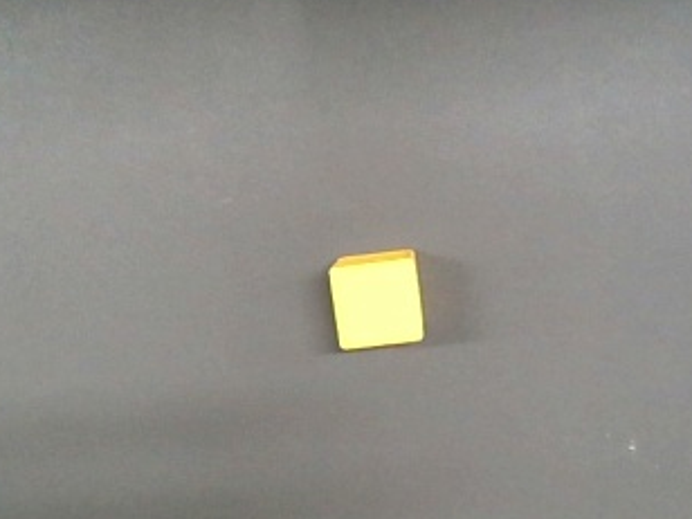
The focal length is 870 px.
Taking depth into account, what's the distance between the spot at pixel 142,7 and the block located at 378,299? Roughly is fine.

About 235 mm.

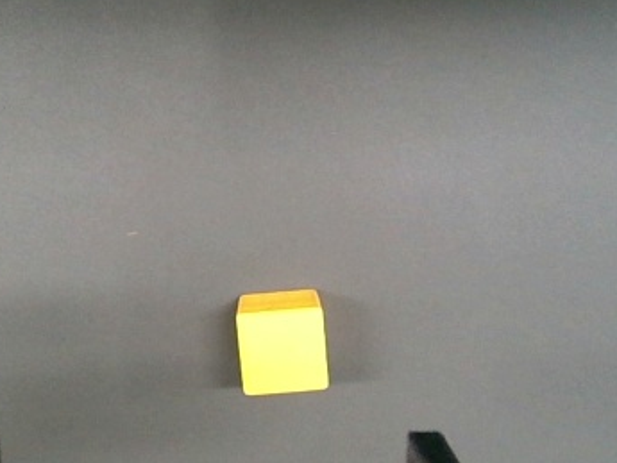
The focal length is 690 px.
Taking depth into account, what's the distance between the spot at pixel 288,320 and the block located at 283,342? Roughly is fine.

About 13 mm.

